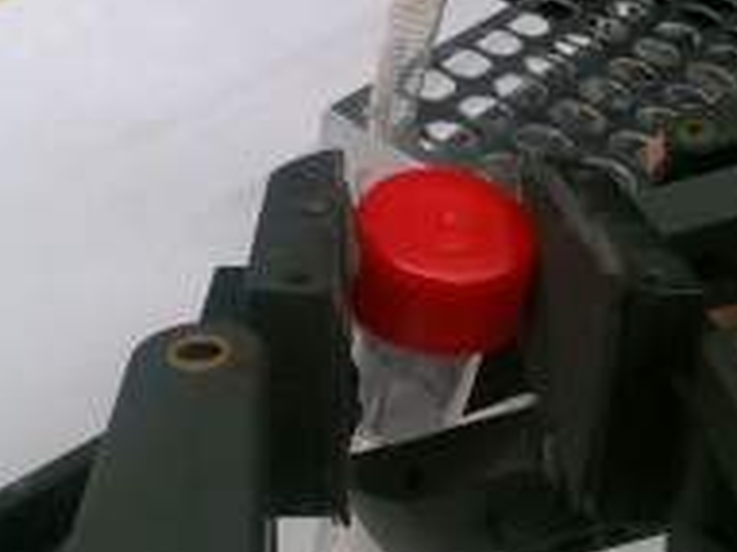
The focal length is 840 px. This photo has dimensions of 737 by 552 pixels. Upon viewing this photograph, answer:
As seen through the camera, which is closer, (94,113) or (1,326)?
(1,326)

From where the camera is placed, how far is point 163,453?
2.42 inches

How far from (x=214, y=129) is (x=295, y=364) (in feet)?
1.046

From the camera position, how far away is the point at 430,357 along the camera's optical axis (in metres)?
0.100

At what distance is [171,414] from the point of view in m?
0.066

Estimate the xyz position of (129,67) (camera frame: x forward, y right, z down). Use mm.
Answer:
(407, -119, -104)

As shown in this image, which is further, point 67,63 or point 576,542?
point 67,63

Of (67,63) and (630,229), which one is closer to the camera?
(630,229)

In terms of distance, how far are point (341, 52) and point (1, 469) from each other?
10.93 inches

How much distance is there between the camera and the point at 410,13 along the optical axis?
0.253m

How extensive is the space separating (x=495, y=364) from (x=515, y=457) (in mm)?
17

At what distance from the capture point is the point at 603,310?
7.8cm

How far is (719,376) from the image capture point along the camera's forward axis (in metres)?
0.069

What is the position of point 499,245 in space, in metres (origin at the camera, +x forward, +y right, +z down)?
(0.099, 0.015, -0.004)

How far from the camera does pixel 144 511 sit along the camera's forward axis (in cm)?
5.6

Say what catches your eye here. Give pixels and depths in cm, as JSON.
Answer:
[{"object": "red cap", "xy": [441, 245], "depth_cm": 9.8}]

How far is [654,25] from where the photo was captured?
0.350 m

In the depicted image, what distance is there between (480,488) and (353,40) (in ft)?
1.257
